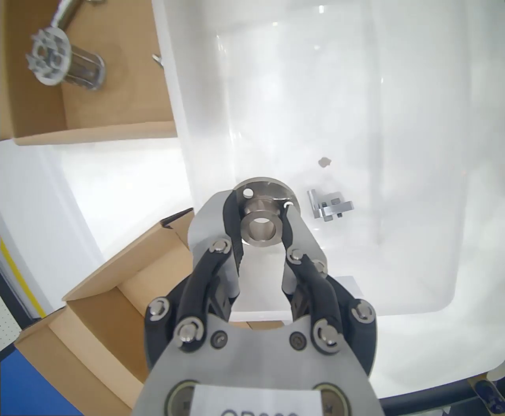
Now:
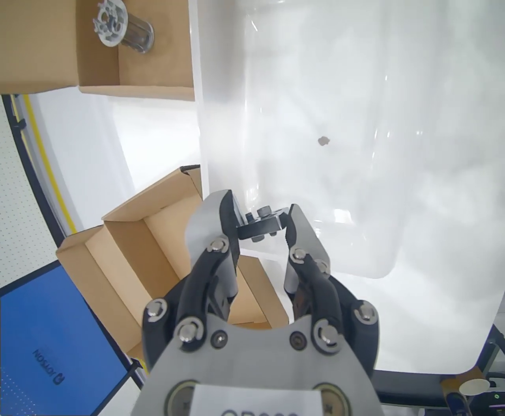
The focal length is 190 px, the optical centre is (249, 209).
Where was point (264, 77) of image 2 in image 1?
[246, 102]
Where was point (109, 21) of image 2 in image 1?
[48, 56]
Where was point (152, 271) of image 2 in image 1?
[138, 349]
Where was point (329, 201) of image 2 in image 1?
[341, 227]
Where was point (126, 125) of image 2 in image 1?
[80, 176]
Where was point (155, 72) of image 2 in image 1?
[111, 110]
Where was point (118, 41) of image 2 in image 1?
[60, 78]
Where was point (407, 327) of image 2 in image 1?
[440, 340]
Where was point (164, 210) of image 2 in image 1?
[143, 270]
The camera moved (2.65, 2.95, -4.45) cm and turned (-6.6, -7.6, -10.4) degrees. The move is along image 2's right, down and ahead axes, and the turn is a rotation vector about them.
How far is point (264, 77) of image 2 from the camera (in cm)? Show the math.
Same point in image 1: (246, 102)
Lens distortion: small
With the camera's turn undone = (246, 102) rotated by (6.6, 7.6, 10.4) degrees = (295, 73)
Parallax in x = 295 - 264 = 31 px
Pixels from centre = 295 - 249 = 46 px
Depth = (focal length · move right - pixels from centre · move ahead) / parallax = (190 · 2.65 - 46 · (-4.45)) / 31 = (503.5 - (-204.7)) / 31 = 708.2 / 31 = 22.8 cm
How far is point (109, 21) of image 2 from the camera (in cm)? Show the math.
Same point in image 1: (48, 56)
Lens distortion: too large to triangulate
Depth ≈ 20.6 cm
